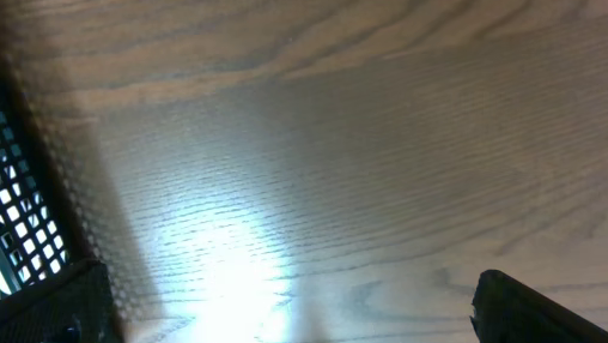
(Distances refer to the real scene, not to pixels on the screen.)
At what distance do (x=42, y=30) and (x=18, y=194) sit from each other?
11.7 cm

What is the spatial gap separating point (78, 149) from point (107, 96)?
0.158 ft

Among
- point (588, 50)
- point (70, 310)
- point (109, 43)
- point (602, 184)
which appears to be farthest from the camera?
point (602, 184)

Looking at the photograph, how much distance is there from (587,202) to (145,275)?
369 mm

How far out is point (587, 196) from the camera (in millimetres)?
324

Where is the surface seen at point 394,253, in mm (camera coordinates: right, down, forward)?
(75, 68, 330)

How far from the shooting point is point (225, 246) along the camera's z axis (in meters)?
0.320

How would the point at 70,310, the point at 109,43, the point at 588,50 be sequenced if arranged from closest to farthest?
the point at 70,310
the point at 109,43
the point at 588,50

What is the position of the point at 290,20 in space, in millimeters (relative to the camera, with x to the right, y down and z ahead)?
(-10, -107, 272)

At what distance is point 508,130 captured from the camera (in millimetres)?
304

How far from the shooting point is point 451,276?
339mm

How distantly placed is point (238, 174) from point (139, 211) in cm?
8.6

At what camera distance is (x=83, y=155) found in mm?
291

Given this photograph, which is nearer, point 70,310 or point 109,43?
point 70,310

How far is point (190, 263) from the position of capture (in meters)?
0.322

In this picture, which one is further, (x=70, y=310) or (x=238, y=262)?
(x=238, y=262)

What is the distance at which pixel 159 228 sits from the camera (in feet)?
1.024

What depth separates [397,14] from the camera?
0.902ft

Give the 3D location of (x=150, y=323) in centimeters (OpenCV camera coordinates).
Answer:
(-13.4, 13.1, 33.7)

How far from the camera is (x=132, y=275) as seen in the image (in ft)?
1.059

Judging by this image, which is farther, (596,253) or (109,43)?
(596,253)

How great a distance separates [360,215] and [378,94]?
0.097 m

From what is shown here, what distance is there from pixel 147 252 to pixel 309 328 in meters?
0.153
